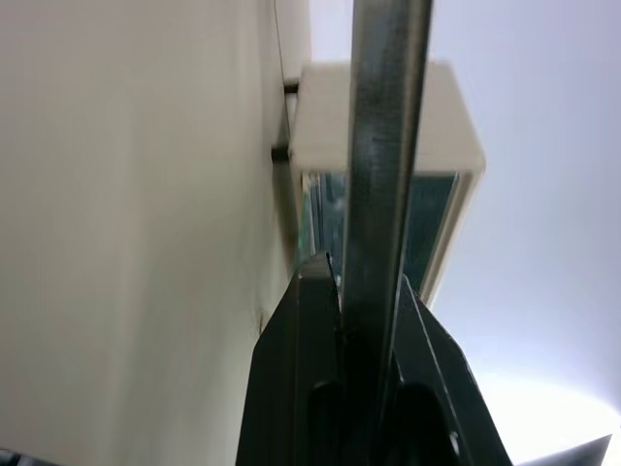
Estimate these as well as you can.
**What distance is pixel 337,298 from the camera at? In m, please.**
It's about 0.07 meters away.

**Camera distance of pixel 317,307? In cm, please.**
Its depth is about 7 centimeters.

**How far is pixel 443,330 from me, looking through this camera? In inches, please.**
Around 3 inches.

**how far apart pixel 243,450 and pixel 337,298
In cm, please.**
The distance is about 3 centimeters.

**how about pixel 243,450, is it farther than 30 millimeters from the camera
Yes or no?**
Yes.

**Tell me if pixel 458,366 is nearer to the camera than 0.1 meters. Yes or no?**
Yes.

